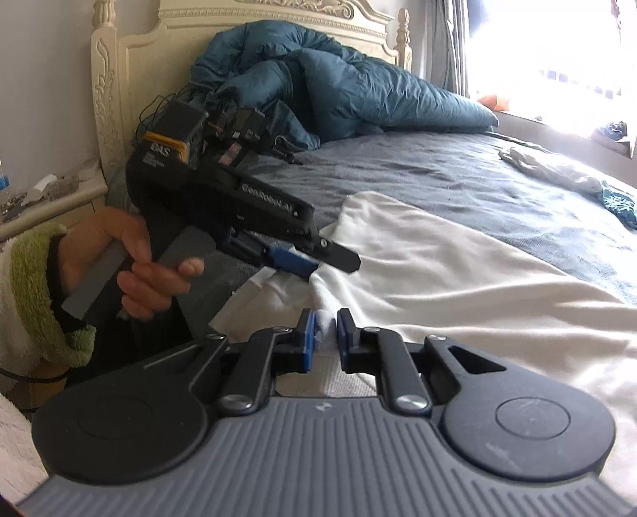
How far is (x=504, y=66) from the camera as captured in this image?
213.8 centimetres

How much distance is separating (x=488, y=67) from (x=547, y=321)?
2.949 meters

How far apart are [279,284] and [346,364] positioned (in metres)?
0.182

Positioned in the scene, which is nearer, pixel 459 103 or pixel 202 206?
pixel 202 206

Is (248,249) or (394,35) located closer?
(248,249)

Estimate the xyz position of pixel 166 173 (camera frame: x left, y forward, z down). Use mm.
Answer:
(108, 179, -52)

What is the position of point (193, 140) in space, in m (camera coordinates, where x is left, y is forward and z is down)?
(0.101, 0.203, -0.084)

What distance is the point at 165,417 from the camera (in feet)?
0.158

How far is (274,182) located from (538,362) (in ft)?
1.634

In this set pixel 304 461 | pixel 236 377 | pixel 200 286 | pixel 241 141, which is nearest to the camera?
pixel 304 461

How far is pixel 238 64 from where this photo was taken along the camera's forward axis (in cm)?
85.9

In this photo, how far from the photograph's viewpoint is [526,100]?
2118mm

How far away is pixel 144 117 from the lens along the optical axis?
0.792 metres

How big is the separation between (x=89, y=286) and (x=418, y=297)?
0.257 m

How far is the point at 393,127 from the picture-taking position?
1.062m

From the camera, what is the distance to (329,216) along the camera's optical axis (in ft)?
1.361

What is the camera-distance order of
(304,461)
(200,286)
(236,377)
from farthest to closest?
1. (200,286)
2. (236,377)
3. (304,461)

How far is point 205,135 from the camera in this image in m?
0.643

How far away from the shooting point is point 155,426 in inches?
1.77

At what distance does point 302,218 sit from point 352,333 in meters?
0.109

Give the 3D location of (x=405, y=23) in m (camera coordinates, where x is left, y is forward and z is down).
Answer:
(-0.564, 1.560, -1.564)

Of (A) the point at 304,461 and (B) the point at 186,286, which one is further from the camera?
(B) the point at 186,286

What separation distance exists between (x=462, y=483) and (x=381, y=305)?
0.204 meters
